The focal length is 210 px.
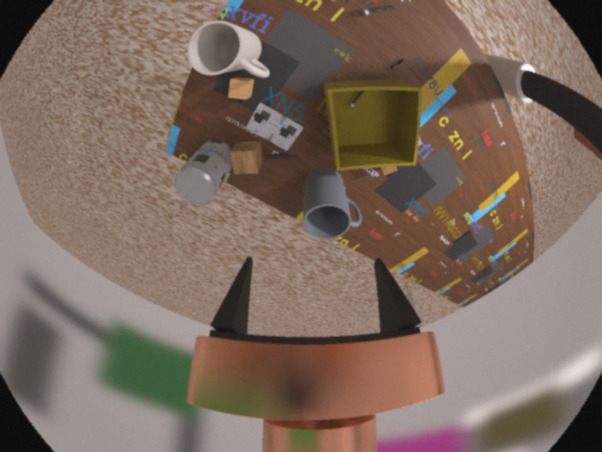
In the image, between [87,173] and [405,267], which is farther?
[87,173]

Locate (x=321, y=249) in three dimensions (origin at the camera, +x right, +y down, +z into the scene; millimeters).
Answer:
(174, 198, 1772)

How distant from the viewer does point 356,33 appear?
0.676 ft

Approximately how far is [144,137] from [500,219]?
1.890 metres

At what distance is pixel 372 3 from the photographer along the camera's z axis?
0.164 meters

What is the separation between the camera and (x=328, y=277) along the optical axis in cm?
209.8

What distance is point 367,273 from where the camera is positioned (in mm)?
2037

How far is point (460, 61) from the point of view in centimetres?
19.9

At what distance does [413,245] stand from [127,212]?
7.440ft

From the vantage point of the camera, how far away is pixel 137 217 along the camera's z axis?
5.183ft

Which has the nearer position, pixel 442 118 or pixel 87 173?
pixel 442 118

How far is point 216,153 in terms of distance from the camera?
1.024 feet

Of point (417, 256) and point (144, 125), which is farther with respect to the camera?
point (144, 125)

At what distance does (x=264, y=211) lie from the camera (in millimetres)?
1492

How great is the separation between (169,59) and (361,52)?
1146 millimetres

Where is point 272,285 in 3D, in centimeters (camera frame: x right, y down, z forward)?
(-32.5, 67.6, 227.4)

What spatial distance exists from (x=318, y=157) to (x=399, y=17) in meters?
0.295
